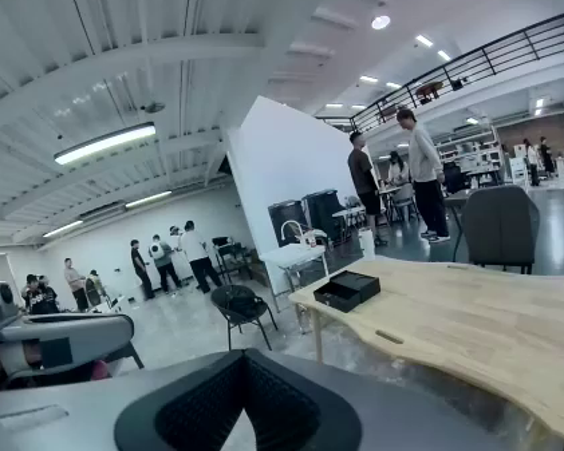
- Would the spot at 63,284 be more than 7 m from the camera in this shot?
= No
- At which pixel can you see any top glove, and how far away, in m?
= No top glove visible
